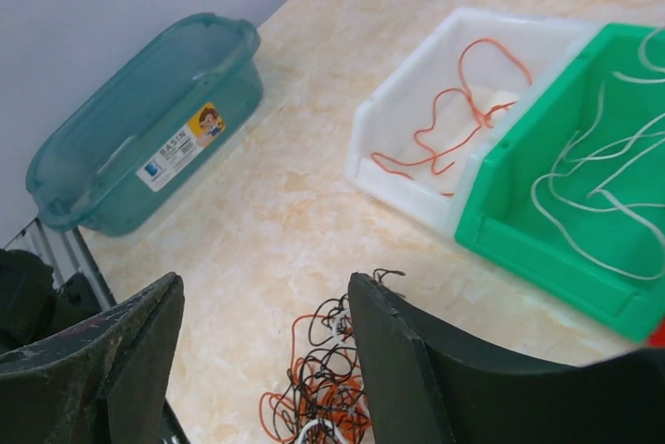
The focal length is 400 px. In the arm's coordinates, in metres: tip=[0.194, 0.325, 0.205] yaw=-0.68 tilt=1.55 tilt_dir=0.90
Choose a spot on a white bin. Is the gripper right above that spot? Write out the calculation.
White bin: at (546, 42)
Going straight down, the gripper lands at: (384, 405)
Gap right in the image ~ 0.187 m
Gap up in the image ~ 0.231 m
Image right, in the arm's axes = (cos(yaw), sin(yaw)) = (cos(-0.68), sin(-0.68)) = (0.778, -0.629)
Image up, in the arm's axes = (-sin(yaw), cos(yaw)) = (0.629, 0.778)
Move = gap right * image right + gap up * image up = 0.187 * (0.778, -0.629) + 0.231 * (0.629, 0.778) = (0.291, 0.062) m
New position = tip + move = (0.194, 0.325) + (0.291, 0.062) = (0.485, 0.387) m
Length of the move = sqrt(0.291**2 + 0.062**2) = 0.298 m
Lined up (within 0.02 m)? 0.298 >= 0.02, so no
